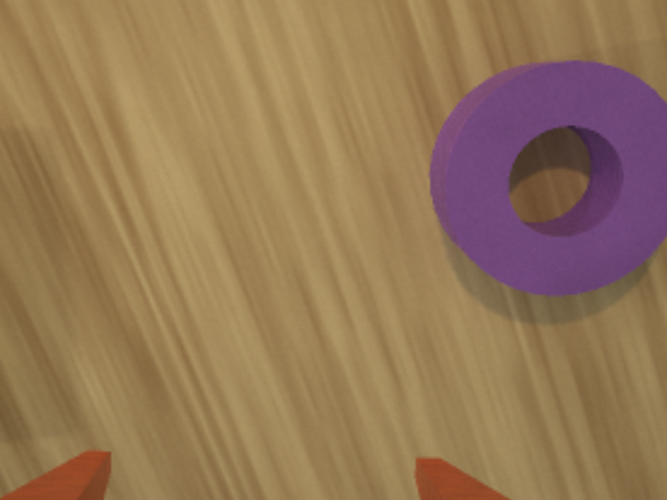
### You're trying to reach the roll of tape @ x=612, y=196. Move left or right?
right

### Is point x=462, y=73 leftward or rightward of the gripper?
right

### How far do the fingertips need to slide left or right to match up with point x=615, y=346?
right by 0.115 m

